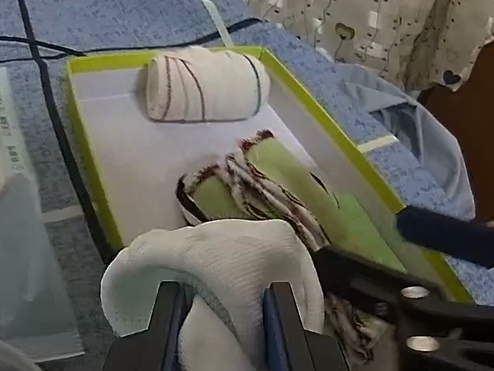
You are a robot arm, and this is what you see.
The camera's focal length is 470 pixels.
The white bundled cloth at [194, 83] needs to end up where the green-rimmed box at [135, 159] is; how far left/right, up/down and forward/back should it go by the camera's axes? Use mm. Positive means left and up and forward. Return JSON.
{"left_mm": 36, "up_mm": -47, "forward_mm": -3}
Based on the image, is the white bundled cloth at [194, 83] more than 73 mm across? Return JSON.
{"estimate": false}
